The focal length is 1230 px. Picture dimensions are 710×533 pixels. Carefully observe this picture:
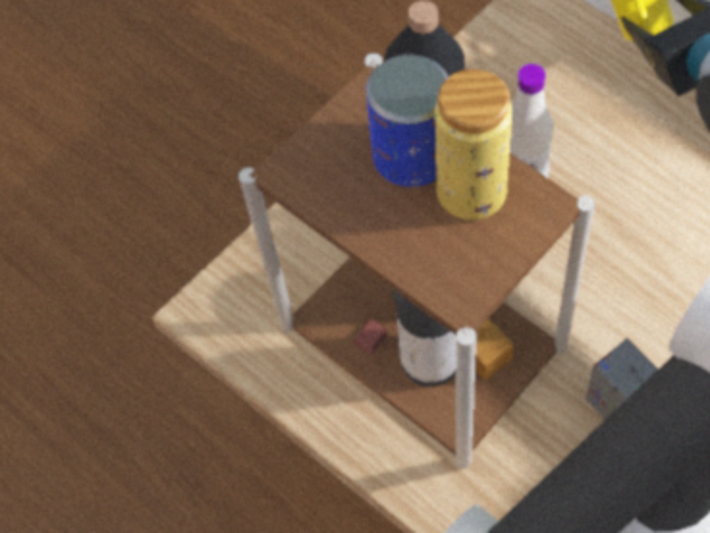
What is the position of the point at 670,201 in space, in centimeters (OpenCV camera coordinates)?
(39.0, -8.0, 148.7)

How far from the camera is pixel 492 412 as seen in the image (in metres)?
1.356

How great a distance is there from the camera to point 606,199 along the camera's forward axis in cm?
149.4

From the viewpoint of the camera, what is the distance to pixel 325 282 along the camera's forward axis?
145.0 cm

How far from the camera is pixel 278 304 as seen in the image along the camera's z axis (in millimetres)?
1377

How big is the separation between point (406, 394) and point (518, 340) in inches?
5.62

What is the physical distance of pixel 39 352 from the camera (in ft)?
7.158

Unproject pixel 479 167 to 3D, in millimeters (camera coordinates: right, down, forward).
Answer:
(106, -85, 1042)

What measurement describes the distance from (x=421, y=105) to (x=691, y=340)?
307 mm

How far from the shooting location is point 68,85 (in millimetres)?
2457

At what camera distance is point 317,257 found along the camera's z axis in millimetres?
1483

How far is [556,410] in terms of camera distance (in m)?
1.366

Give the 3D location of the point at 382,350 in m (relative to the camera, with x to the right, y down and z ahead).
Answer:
(0.032, 0.095, 1.403)

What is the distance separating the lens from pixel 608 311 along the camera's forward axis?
1420 millimetres
